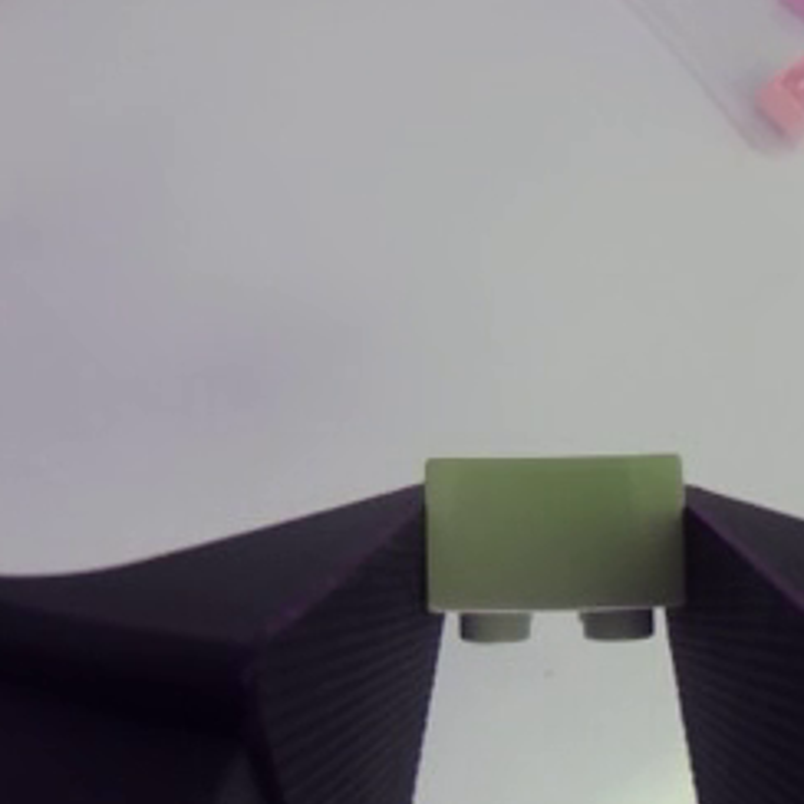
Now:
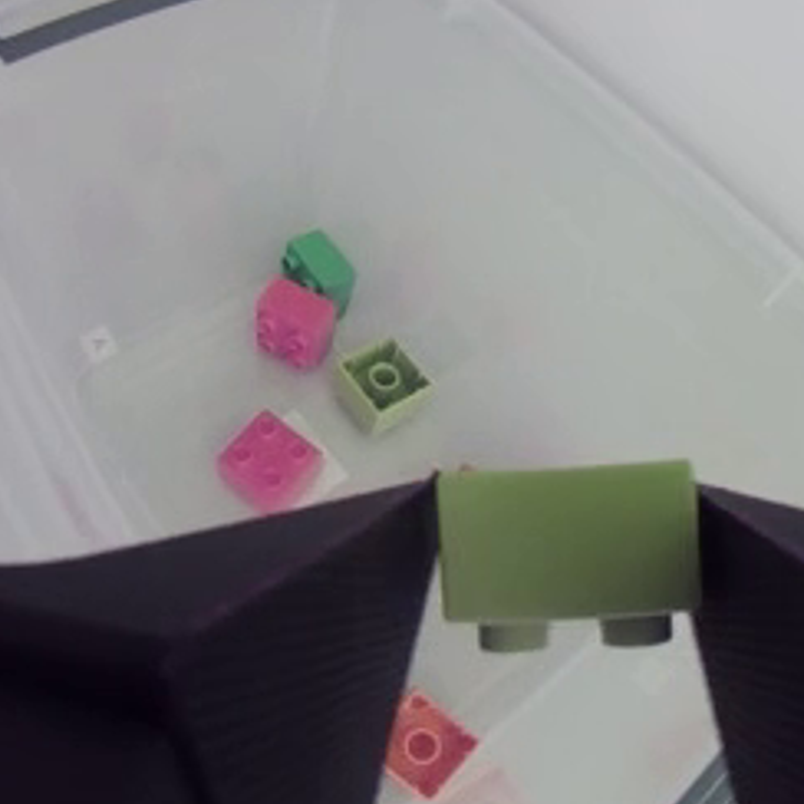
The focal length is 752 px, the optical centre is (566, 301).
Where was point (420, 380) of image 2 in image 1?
out of view
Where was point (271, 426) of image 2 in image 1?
out of view
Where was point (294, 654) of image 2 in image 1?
on the gripper
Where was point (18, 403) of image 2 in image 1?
out of view
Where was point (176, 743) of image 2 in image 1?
on the gripper
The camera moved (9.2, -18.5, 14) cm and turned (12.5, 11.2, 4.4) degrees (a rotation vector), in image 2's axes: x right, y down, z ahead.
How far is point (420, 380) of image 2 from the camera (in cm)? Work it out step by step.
Same point in image 1: out of view, so can't triangulate
Depth by eye ≈ 32.4 cm
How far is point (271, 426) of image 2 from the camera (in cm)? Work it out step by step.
Same point in image 1: out of view, so can't triangulate
Depth by eye ≈ 28.5 cm
